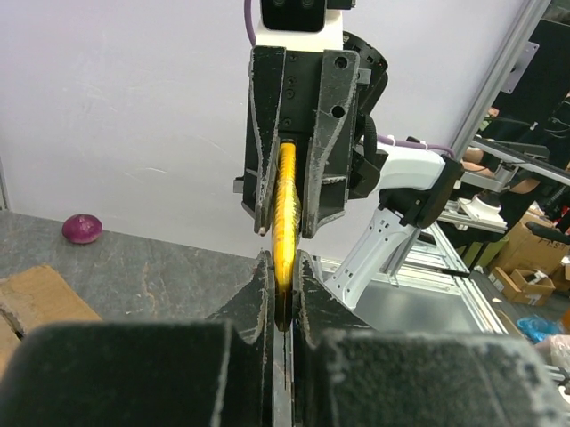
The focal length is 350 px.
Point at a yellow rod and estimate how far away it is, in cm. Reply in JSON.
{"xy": [287, 200], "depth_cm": 15.6}
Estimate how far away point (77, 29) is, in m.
0.657
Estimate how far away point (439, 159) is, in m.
0.509
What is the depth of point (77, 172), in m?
0.810
